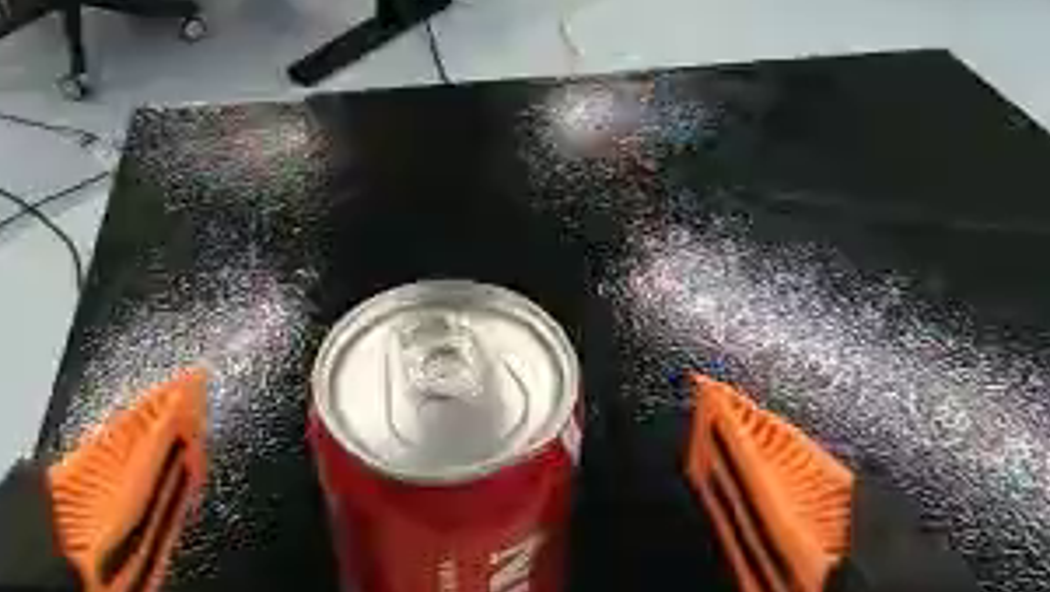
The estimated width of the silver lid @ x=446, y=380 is 53 mm.
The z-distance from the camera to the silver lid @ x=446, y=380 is 167 mm.
